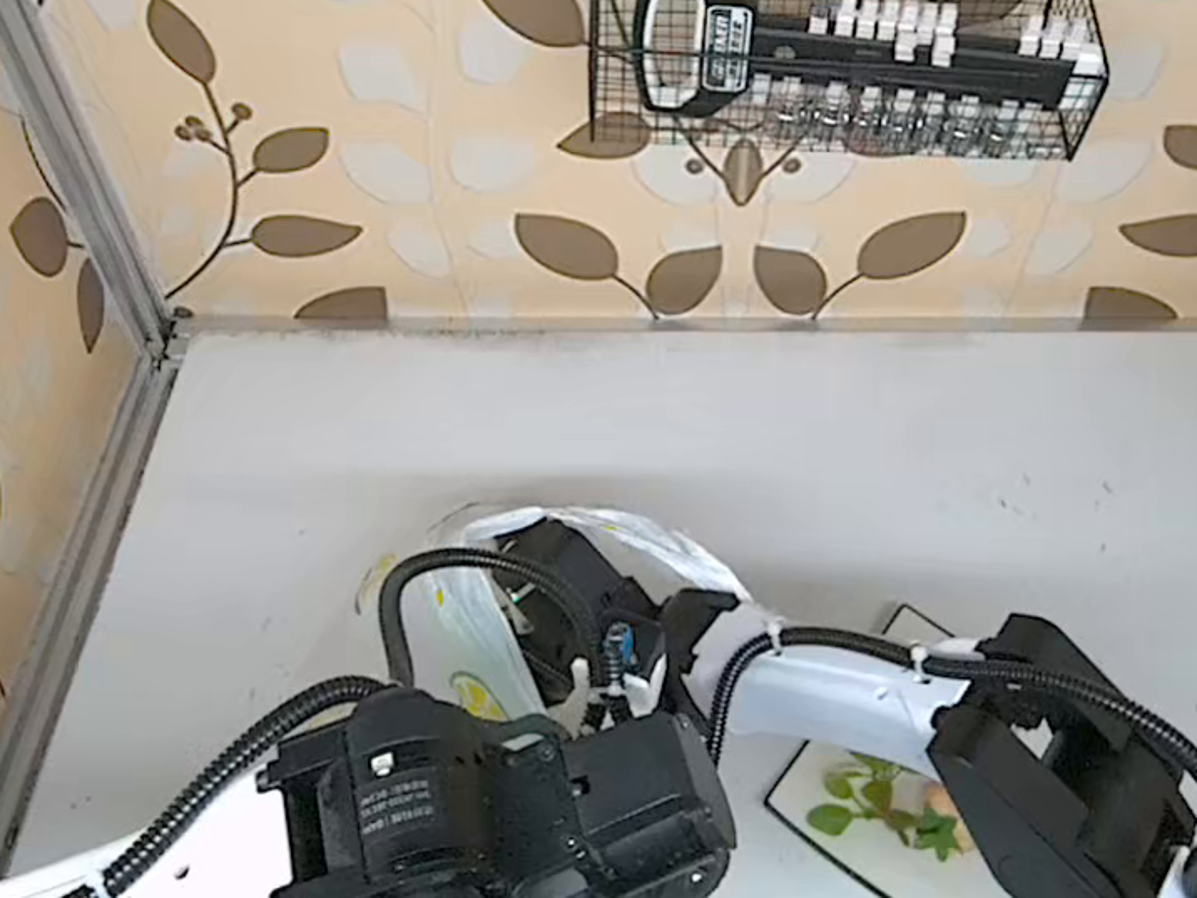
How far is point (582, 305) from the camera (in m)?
1.25
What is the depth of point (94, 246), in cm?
117.2
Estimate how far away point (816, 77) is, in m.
0.88
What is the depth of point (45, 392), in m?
1.08
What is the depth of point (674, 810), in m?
0.46
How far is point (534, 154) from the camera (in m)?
1.11
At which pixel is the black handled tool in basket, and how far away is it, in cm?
(702, 42), 85.9 cm
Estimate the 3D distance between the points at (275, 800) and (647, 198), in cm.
81.9
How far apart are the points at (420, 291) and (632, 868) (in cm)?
86.8
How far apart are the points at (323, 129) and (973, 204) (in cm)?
60.1
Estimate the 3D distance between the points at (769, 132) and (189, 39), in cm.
50.2
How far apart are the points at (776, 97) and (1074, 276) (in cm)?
46.9
